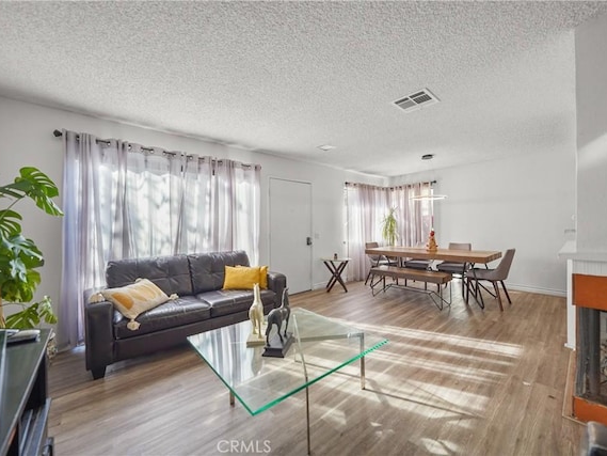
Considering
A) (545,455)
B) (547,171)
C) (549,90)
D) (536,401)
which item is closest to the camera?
(545,455)

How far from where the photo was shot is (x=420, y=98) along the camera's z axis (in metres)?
2.59

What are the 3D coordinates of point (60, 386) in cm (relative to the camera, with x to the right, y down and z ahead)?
(-188, 123, 218)

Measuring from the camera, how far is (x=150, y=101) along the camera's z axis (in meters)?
2.69

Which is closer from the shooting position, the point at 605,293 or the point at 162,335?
the point at 605,293

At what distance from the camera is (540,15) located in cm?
155

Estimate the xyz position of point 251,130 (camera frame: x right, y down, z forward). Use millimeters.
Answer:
(-660, -1242, 3484)

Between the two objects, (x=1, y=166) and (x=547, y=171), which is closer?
(x=1, y=166)

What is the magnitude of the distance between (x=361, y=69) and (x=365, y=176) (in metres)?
4.38

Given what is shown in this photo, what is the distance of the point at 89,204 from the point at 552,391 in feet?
14.5

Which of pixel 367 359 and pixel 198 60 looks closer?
pixel 198 60

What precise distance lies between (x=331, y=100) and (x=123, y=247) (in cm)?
280

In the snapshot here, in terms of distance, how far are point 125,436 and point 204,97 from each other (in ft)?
8.68

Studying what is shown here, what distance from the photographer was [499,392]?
6.21ft

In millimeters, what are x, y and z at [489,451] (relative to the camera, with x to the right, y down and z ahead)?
(1004, 1202, 1411)

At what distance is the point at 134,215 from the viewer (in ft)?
10.7

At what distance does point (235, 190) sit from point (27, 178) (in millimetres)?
2210

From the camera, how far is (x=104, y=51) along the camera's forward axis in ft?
6.34

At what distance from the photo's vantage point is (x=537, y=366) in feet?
7.24

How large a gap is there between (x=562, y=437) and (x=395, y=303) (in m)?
2.64

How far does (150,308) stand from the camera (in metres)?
2.63

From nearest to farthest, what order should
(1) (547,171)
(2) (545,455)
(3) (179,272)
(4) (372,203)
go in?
(2) (545,455) < (3) (179,272) < (1) (547,171) < (4) (372,203)

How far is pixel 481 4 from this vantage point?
1466mm
